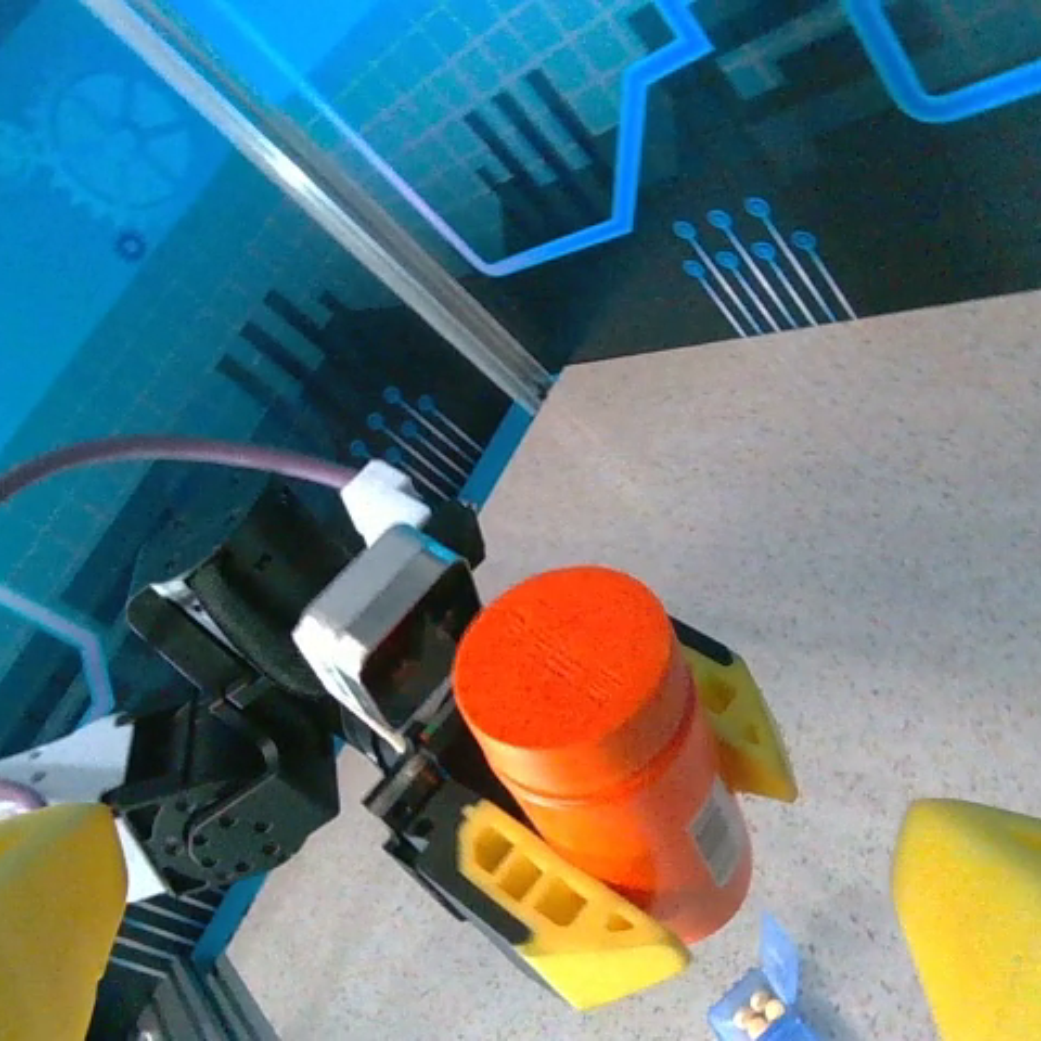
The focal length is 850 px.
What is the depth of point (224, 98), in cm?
80.6
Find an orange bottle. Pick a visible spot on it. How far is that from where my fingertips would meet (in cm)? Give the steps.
Where the fingertips would meet: at (505, 844), depth ≈ 9.3 cm
Orange bottle: at (569, 677), depth ≈ 18.4 cm
Forward = object depth - fingertip depth = 18.4 - 9.3 = 9.1 cm
Right of the fingertips ≈ 1.5 cm
Down from the fingertips ≈ -0.3 cm
Total distance = √(forward² + right² + down²) = √(9.1² + 1.5² + (-0.3)²) = 9.2 cm
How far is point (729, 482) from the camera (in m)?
0.672
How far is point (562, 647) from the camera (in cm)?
18.9
